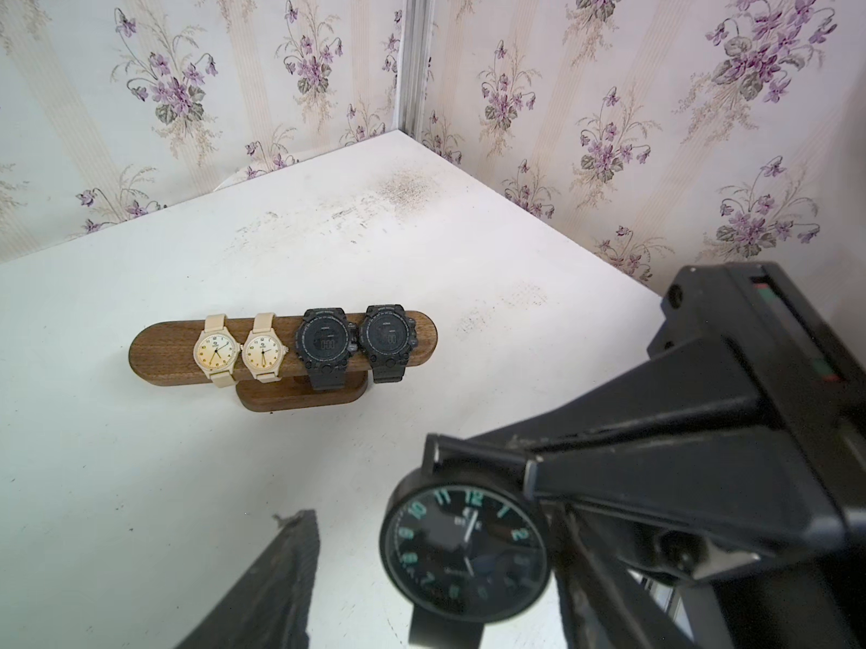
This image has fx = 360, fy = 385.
The stand at (160, 349) closer than 40 cm to the fingertips? True or false? -> True
Measure how far the watch at (466, 543) is from the gripper's fingertips. -> Around 1 cm
